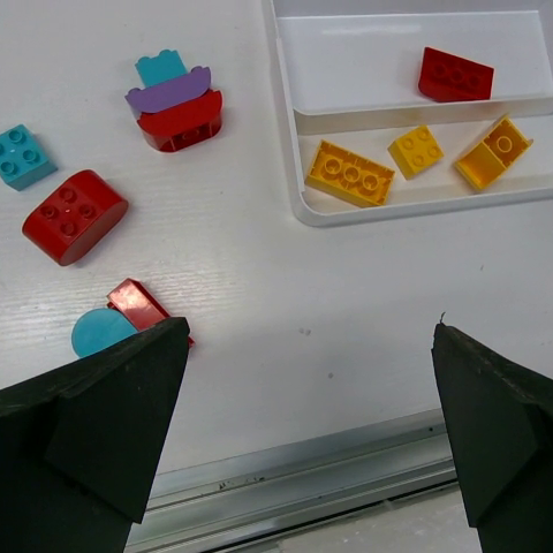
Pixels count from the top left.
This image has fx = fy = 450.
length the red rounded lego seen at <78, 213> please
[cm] around 6.0 centimeters
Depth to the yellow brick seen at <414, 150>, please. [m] around 0.365 meters
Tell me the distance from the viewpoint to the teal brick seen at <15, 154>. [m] around 0.305 meters
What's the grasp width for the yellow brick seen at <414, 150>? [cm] around 3.7 centimeters
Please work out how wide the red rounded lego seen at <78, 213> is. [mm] around 42 millimeters
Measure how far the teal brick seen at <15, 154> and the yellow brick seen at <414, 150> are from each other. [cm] around 29.0 centimeters
